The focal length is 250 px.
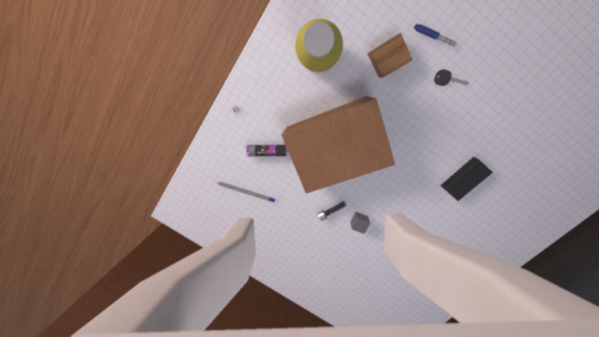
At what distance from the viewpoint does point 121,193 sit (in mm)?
1225

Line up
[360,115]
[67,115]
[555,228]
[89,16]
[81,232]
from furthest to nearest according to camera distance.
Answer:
[81,232] → [67,115] → [89,16] → [555,228] → [360,115]

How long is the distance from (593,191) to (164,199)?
0.788m

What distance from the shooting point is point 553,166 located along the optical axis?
420 millimetres

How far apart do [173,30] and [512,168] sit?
114.1cm

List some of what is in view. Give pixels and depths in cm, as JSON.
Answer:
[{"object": "bolt", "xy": [330, 211], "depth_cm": 46.5}, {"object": "block", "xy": [389, 56], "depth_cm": 35.7}, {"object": "bottle", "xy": [319, 45], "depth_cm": 24.4}, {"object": "plug", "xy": [433, 34], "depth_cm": 36.0}, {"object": "box", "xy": [339, 144], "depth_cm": 36.2}, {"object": "cube", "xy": [359, 223], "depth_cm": 45.6}]

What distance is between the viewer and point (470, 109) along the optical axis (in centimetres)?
40.0

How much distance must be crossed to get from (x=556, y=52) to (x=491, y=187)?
22.1 cm

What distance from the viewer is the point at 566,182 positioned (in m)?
0.427

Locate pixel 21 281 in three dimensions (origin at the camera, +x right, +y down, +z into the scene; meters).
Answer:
(-1.673, 0.678, 1.486)

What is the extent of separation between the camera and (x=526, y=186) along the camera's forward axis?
43.5 centimetres

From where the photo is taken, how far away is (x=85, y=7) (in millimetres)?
956

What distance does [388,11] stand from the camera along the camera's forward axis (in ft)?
1.194

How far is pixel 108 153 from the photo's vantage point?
45.60 inches

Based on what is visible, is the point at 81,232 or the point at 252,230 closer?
the point at 252,230

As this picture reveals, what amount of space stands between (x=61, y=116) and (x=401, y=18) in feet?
4.709

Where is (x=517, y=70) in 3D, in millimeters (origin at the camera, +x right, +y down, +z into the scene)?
(331, -149, 377)

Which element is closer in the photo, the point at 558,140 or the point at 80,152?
the point at 558,140
